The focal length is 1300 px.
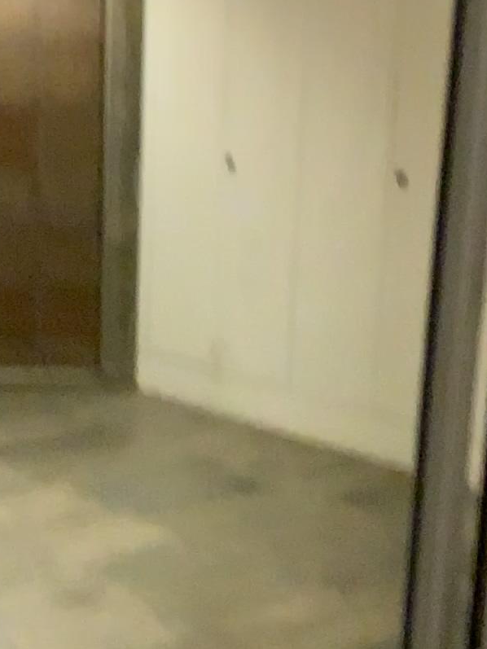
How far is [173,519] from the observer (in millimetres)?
3966

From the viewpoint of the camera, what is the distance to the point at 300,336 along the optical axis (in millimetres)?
4981

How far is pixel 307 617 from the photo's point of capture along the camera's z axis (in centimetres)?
329

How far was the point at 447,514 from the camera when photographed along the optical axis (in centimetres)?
203

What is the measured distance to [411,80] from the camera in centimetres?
443

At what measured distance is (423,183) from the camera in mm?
4435

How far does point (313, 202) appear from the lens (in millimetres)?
4860
